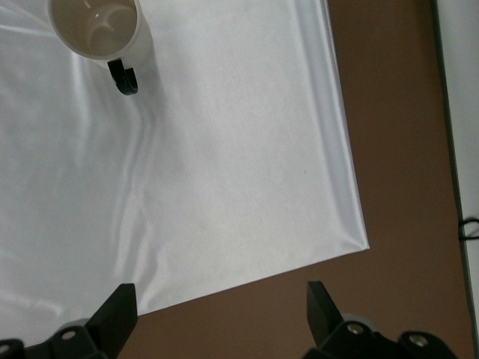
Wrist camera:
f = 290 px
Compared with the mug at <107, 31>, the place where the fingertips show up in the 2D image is lower.
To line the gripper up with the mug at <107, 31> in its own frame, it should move 16.5 cm to the left and 23.1 cm up.
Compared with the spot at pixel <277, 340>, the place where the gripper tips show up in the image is higher.
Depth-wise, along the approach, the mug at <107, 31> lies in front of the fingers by 24.8 cm.
